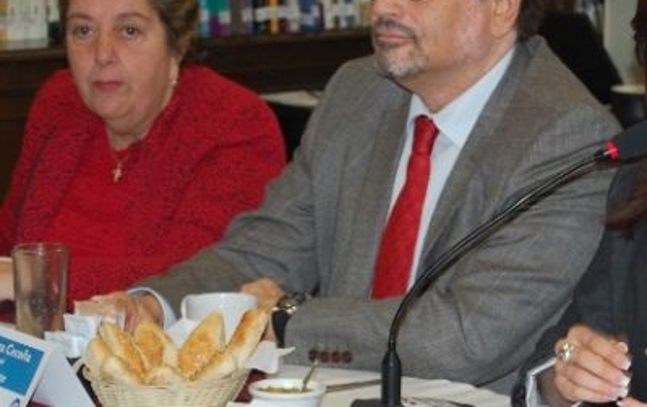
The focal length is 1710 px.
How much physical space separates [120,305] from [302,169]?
1.70 ft

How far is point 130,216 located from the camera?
3.18 metres

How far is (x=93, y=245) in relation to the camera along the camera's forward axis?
3.24m

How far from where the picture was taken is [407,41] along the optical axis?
2725mm

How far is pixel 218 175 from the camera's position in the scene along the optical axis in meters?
3.14

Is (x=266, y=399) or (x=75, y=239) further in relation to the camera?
(x=75, y=239)

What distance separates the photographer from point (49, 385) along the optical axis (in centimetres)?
216

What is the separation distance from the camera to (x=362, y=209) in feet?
9.21

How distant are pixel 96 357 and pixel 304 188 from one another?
0.93 meters

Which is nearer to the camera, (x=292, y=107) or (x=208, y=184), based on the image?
(x=208, y=184)

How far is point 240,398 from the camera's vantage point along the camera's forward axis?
7.46 feet

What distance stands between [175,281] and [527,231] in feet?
2.04

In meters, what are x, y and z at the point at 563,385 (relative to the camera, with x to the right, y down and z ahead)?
(0.29, 0.22, 2.08)

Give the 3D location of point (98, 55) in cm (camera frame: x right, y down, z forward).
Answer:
(-42, -27, 320)

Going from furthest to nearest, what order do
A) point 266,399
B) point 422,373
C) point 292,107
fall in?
point 292,107
point 422,373
point 266,399

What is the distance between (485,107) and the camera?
271 centimetres

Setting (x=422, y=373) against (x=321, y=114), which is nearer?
(x=422, y=373)

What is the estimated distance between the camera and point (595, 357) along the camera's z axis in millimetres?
2057

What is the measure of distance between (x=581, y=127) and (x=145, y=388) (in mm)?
886

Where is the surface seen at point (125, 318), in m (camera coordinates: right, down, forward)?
(-0.29, 0.17, 2.54)

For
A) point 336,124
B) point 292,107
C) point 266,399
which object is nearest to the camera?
point 266,399

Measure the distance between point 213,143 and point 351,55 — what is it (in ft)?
6.82

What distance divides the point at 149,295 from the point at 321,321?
0.33m
